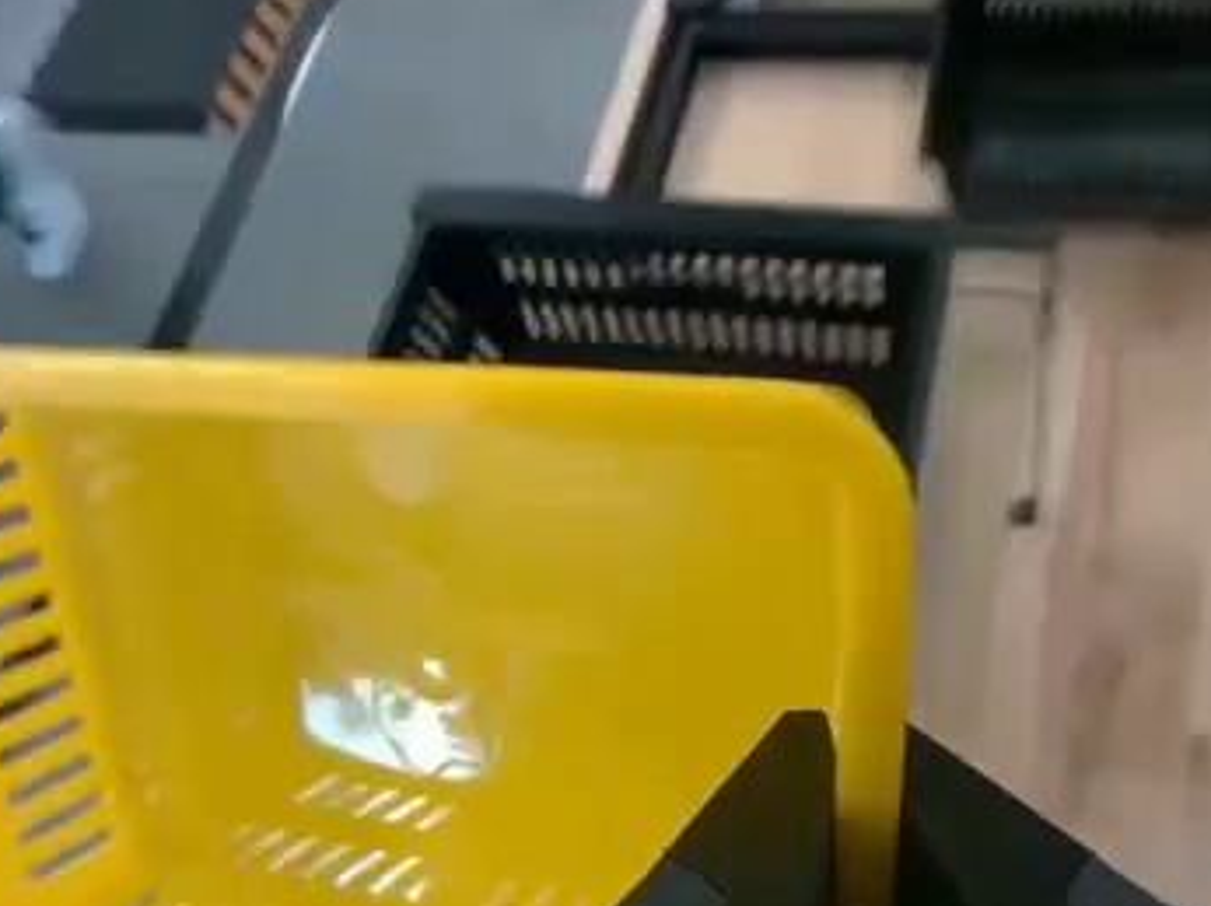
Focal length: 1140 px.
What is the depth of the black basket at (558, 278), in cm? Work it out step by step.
Real size ≈ 15.3 cm
Opposite edges: (416, 239), (936, 348)
Size in the image = sqrt((936 - 416)^2 + (348 - 239)^2) = 531 px
Distance = focal length * real size / size in the image = 1140 * 15.3 / 531 = 32.8 cm
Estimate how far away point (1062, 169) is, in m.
0.513
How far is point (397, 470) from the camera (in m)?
0.162
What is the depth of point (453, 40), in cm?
191.2
